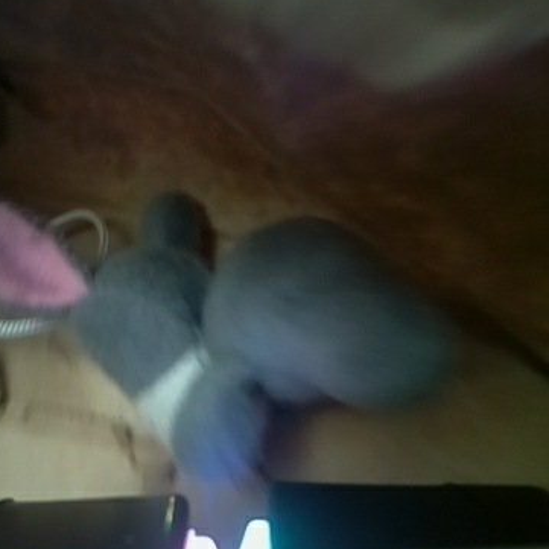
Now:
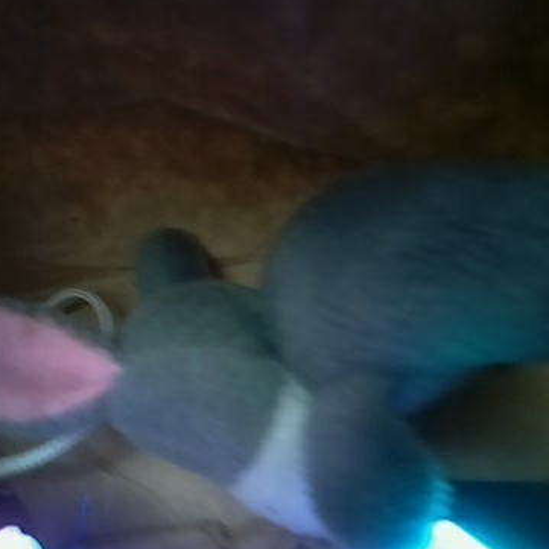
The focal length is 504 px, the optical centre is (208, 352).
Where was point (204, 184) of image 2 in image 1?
[221, 167]
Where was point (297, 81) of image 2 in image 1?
[282, 131]
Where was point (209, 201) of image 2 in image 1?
[221, 182]
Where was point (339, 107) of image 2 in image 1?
[310, 162]
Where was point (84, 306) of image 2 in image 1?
[87, 232]
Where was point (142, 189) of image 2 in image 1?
[170, 153]
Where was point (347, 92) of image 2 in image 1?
[315, 155]
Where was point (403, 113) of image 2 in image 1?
[355, 186]
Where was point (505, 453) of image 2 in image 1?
[358, 468]
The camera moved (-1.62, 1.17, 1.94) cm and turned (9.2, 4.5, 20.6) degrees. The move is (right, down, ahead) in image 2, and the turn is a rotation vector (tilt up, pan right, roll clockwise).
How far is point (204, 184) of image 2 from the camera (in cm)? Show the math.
In image 1: (221, 167)
Lens distortion: small
With the camera's turn undone = (221, 167) rotated by (-9.2, -4.5, -20.6) degrees = (133, 266)
Shift in y = 266 - 184 = 82 px
Pixels from centre = 266 - 352 = -86 px
Depth = (focal length * move down - pixels from centre * move ahead) / shift = (504 * 1.17 - (-86) * 1.94) / 82 = (589.68 - (-166.84)) / 82 = 756.52 / 82 = 9.2 cm
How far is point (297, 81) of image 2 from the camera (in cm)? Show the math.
In image 1: (282, 131)
Lens distortion: too large to triangulate
Depth: about 6.2 cm
